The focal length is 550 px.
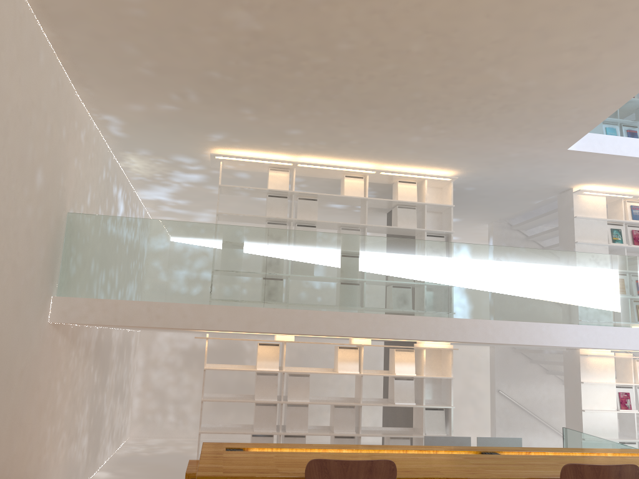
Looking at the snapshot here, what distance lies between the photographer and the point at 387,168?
6.75 m

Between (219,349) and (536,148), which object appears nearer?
(536,148)

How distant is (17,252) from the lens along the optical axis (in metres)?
3.91

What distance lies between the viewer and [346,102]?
16.6 feet

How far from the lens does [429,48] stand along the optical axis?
422 centimetres

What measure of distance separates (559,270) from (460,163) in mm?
1644

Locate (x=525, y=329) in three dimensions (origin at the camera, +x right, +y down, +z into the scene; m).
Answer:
(2.02, 0.88, 5.44)

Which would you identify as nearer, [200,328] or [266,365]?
[200,328]

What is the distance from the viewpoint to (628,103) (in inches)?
246

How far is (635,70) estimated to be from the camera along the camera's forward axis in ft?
14.5

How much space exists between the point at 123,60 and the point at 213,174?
9.64ft

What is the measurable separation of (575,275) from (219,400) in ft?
13.0

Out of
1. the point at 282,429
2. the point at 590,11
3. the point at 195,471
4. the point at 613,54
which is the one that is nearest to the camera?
the point at 590,11

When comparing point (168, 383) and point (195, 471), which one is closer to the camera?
point (195, 471)

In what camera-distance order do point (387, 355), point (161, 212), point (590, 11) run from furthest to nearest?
1. point (161, 212)
2. point (387, 355)
3. point (590, 11)

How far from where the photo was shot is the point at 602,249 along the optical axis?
23.3ft

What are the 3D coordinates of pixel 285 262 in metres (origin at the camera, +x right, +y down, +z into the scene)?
(-0.32, 0.22, 5.27)

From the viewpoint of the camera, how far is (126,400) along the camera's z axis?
355 inches

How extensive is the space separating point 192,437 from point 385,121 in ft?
22.9

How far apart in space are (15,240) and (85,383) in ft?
9.42

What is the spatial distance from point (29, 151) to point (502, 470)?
3.69 m

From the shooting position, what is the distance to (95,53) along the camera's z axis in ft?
14.4

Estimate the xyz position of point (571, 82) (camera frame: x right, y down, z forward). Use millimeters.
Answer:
(2108, -1311, 4622)
